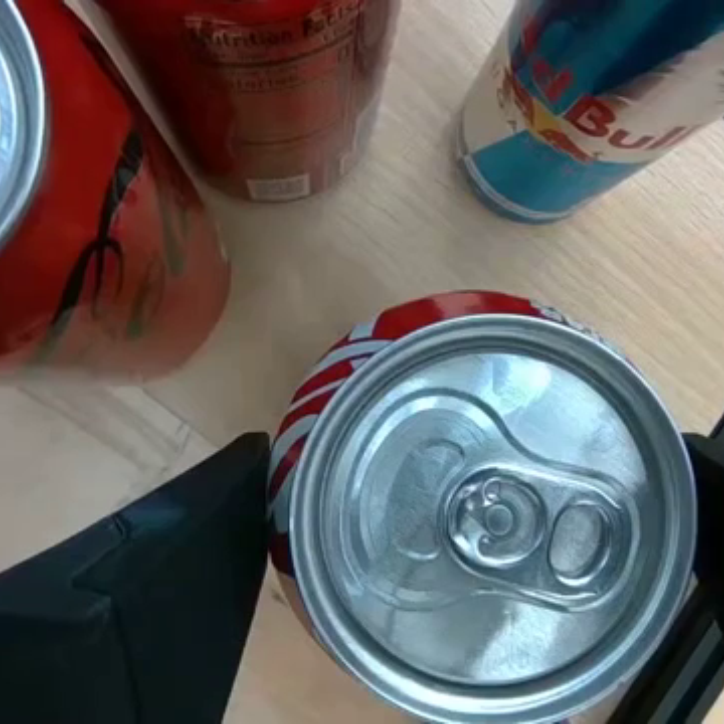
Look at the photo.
Question: Answer right or left: where is the large red can at <5, 250> relative to the Red Bull can at <614, 73> in the photo?
Answer: left

Question: Using the Coca-Cola can at <483, 489> as the origin, is the Red Bull can at <614, 73> up or down along the image's vertical axis?
Answer: up

Question: So in this shot, is the Red Bull can at <614, 73> right or left of the Coca-Cola can at <483, 489>?
Answer: right

Question: Image question: is the large red can at <5, 250> up or down from the Red Bull can at <614, 73>?
Answer: down

Question: Will moving the gripper forward by 0.017 m undershoot the Red Bull can at <614, 73> at the fingertips? Reply YES or NO.
Answer: YES

